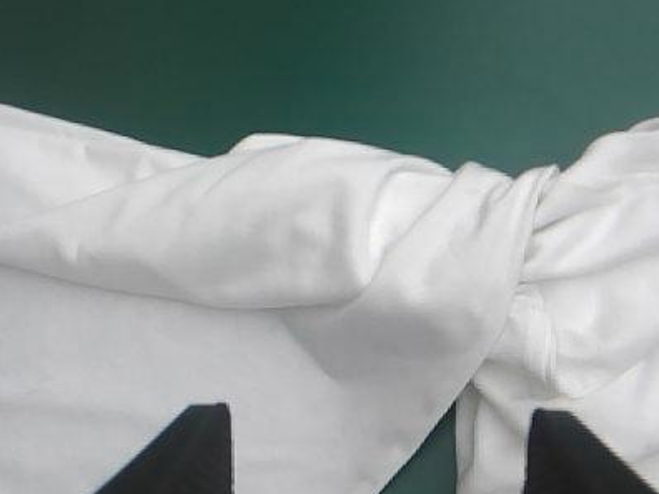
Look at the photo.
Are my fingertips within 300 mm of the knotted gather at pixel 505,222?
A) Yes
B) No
A
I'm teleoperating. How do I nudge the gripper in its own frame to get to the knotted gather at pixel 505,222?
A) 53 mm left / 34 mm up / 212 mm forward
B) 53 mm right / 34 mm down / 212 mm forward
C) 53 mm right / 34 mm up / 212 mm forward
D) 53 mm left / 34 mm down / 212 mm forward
B
